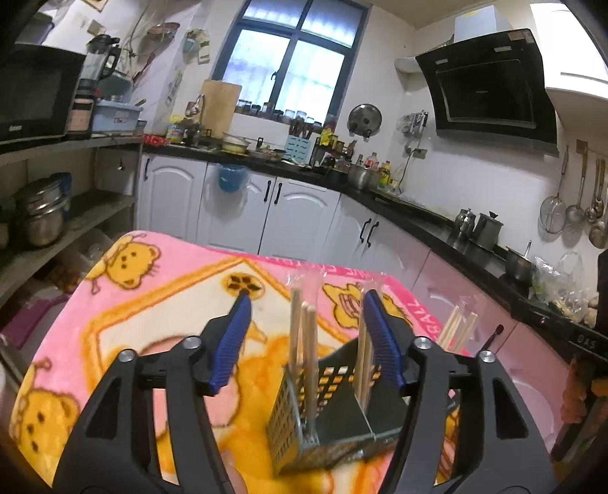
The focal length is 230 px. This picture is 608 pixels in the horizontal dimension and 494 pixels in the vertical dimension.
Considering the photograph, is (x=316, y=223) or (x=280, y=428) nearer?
(x=280, y=428)

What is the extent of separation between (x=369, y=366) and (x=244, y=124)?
1.850 metres

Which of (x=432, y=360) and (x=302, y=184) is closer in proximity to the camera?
(x=432, y=360)

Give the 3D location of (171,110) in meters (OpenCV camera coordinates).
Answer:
(-1.039, -1.028, 1.412)

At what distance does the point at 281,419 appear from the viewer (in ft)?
0.518

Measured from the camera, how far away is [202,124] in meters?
1.484

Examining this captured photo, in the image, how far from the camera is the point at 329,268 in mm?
649

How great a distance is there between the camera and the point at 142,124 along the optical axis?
3.371 ft

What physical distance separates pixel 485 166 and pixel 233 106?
69.50 inches

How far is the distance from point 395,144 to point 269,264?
174.0 centimetres

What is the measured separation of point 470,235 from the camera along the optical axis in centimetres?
90.1

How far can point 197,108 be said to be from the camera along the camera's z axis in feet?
3.938

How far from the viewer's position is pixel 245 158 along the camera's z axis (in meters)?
1.248

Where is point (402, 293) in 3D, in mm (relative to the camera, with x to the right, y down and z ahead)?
(286, 149, 628)

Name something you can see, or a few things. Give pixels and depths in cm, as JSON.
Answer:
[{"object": "pink blanket", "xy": [152, 304], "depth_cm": 31.7}, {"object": "dark perforated utensil basket", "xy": [334, 403], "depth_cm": 19.2}]

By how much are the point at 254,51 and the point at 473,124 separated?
1798mm

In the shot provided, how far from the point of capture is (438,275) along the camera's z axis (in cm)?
63.6

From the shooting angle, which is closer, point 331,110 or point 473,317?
point 473,317
